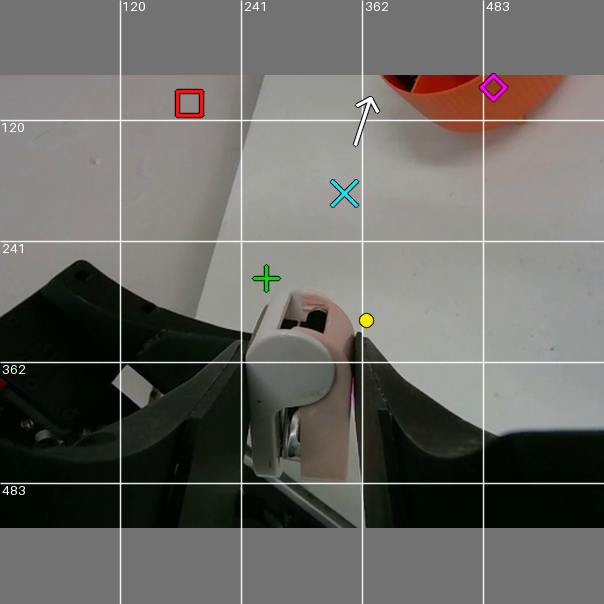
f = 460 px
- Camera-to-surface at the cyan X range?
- 50.7 cm
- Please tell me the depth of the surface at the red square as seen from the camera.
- 62.2 cm
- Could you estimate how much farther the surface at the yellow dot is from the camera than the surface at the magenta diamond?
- 14.3 cm
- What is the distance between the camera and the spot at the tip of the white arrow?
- 50.1 cm
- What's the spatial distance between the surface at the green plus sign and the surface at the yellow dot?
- 16.5 cm
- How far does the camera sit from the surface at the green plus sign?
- 57.7 cm
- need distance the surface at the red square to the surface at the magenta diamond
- 43.4 cm
